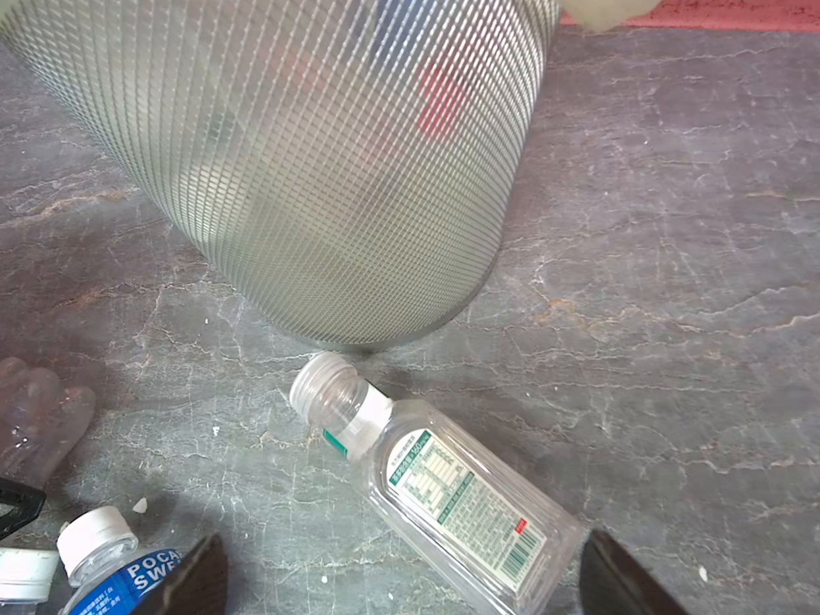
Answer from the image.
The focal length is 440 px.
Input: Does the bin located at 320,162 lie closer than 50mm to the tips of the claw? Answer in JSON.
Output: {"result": false}
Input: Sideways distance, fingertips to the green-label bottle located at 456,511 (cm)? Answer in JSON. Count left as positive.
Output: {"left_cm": -2.9}
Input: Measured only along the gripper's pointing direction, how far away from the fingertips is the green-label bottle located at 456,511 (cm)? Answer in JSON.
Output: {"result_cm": 8.1}
